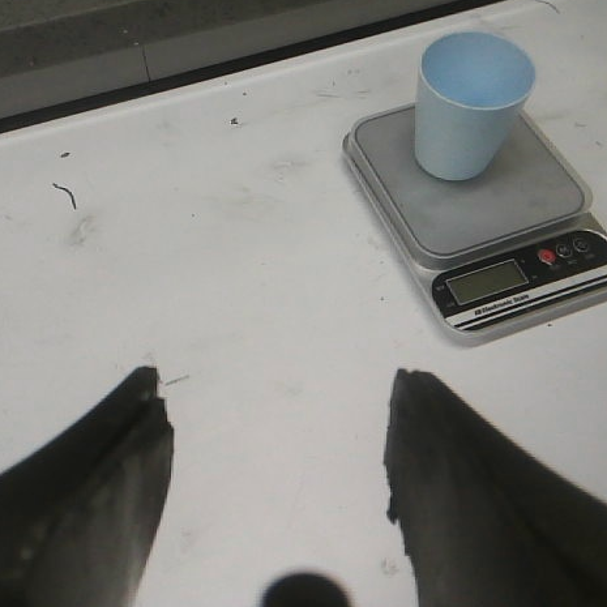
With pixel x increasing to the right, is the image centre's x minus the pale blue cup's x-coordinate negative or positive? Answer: negative
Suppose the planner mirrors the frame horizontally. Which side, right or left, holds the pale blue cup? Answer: left
